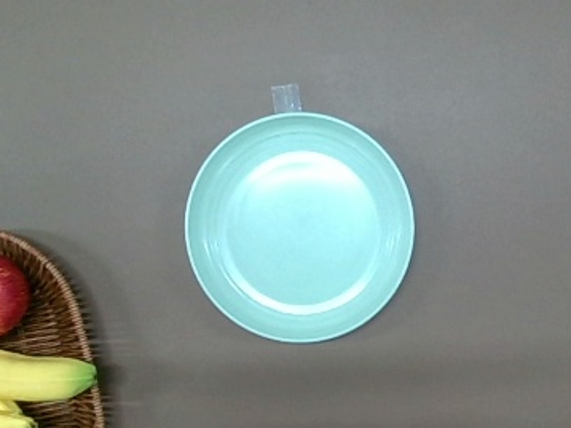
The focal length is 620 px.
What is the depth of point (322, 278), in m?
0.555
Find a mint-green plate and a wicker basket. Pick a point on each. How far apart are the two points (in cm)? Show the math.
Mint-green plate: pixel (300, 227), depth ≈ 55.1 cm
Wicker basket: pixel (53, 328), depth ≈ 56.0 cm
Offset across the image ≈ 24.3 cm
Depth offset = 56.0 - 55.1 = 0.9 cm
Total distance = sqrt(offset across the image^2 + depth offset^2) = sqrt(24.3^2 + 0.9^2) = 24.3 cm
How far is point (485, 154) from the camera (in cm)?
54.5
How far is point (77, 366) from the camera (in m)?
0.533
